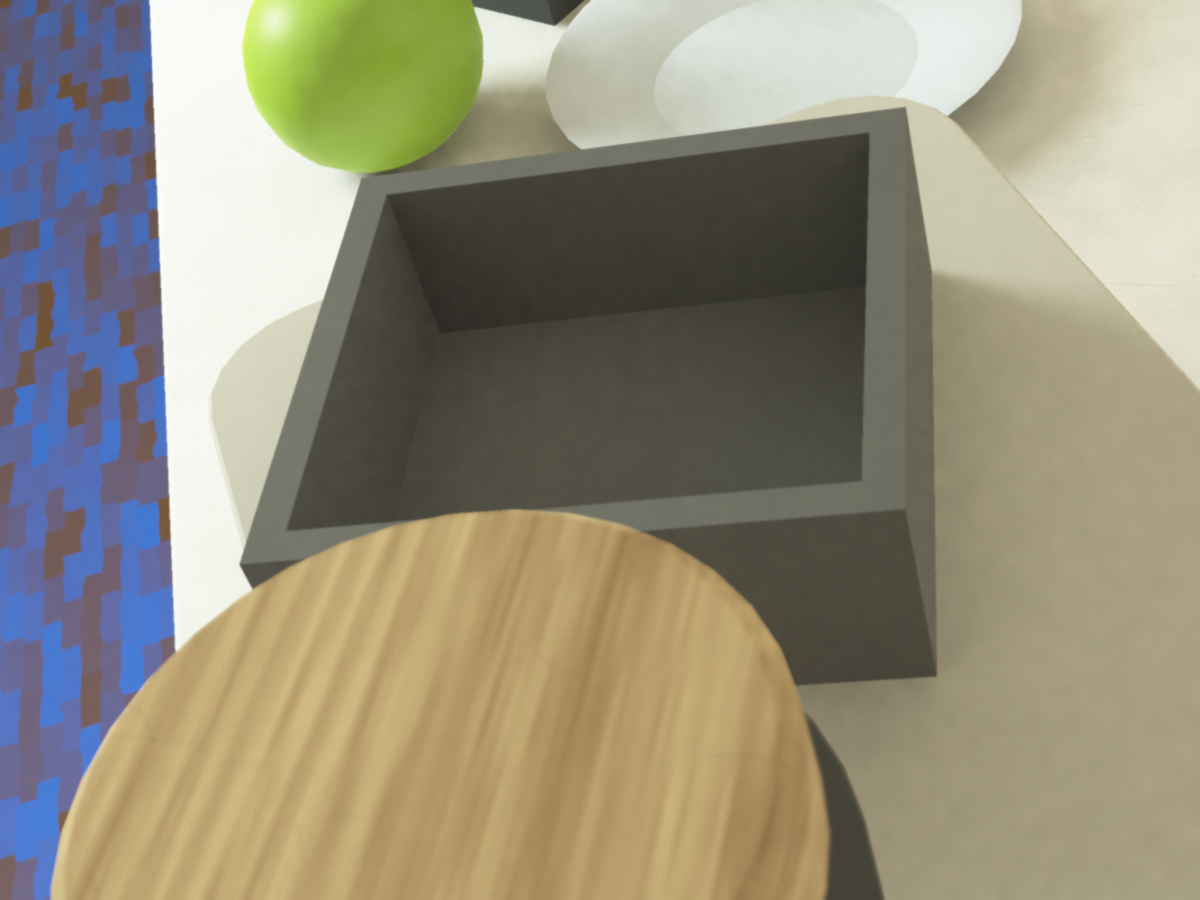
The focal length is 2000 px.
**Find which of the tray @ (646, 371) and the spot at (644, 25) lies farther from the camera.**
spot at (644, 25)

**please estimate depth for the spot at (1031, 384)
Use inches.**
13.3

**Tell me how far into the scene the plate @ (763, 61) sits, measured from the camera. Use inches.**
27.7

**So how far is the spot at (1031, 384) from the tray @ (646, 371)? Use inches.**
2.7

**If I'm looking through this camera, how far away is the spot at (125, 814)? Use inches.**
6.5

**What's the range from the camera to the spot at (123, 631)? Use inches.**
69.4

